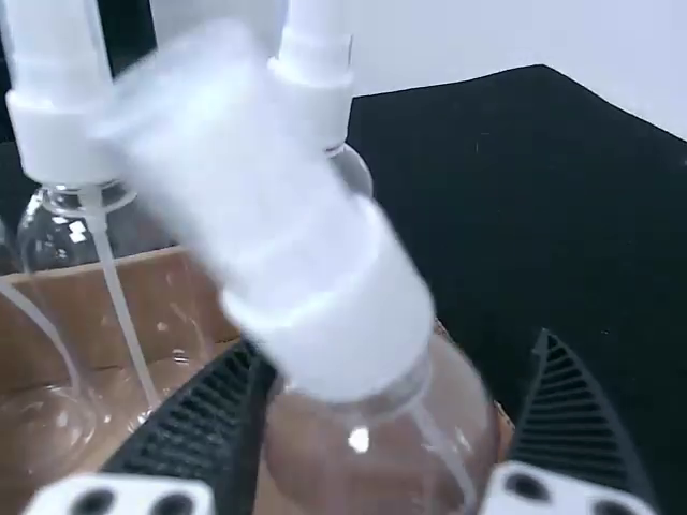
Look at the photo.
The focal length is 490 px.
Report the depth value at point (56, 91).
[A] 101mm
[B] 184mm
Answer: A
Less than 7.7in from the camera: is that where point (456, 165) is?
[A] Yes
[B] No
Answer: B
